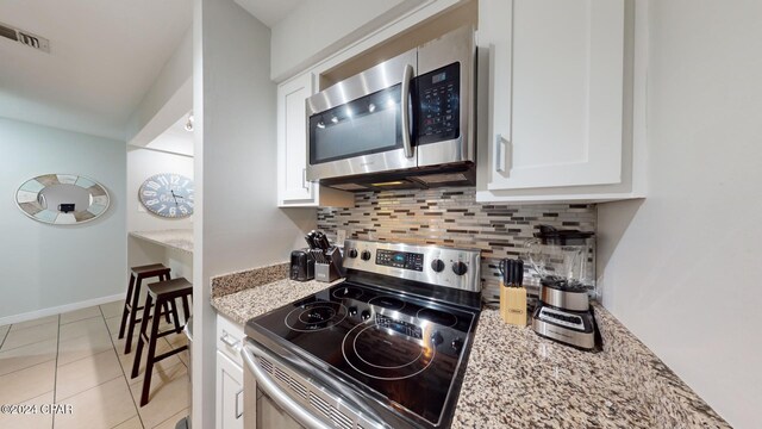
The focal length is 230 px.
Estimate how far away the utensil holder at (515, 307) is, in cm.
83.0
